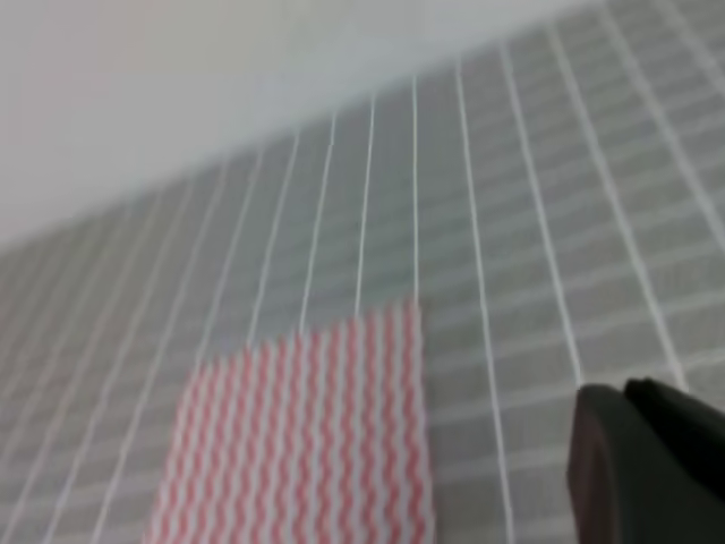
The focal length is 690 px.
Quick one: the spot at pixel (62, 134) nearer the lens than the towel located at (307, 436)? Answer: No.
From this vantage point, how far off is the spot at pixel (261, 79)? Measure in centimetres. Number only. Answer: 73.4
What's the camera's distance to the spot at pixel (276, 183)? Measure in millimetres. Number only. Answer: 703
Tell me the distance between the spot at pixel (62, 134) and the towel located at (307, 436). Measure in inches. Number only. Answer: 21.8
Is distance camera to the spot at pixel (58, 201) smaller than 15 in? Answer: No.
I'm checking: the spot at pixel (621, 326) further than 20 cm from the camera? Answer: Yes.
